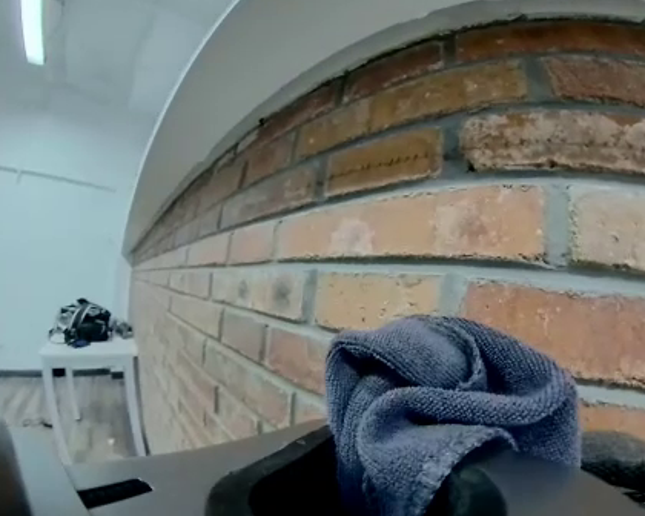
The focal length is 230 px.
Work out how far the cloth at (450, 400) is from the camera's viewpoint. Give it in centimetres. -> 6.1 cm
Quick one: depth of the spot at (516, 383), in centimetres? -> 6.4 cm
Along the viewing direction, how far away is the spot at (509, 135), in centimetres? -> 11.6 cm
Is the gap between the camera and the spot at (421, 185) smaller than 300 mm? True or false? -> True
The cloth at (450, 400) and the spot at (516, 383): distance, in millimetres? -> 34 mm
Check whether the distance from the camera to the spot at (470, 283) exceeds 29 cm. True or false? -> False
